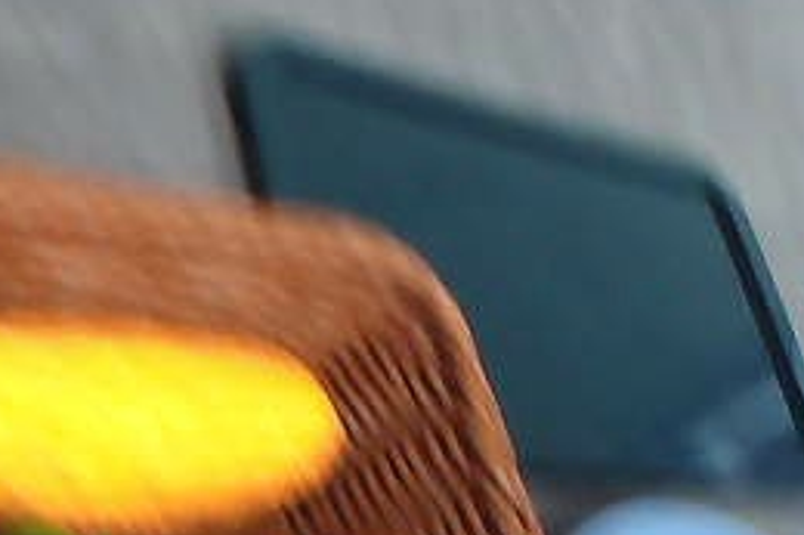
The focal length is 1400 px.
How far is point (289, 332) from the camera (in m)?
0.375
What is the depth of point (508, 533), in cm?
35.1
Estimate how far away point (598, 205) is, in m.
0.566
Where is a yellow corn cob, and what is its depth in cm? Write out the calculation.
Location: (66, 422)
Edge pixels: (64, 528), (85, 319)
Size in pixels = sqrt((85 - 64)^2 + (528 - 319)^2) = 210 px
True size ≈ 4.7 cm
Depth = focal length * true size / size in pixels = 1400 * 4.7 / 210 = 31.3 cm
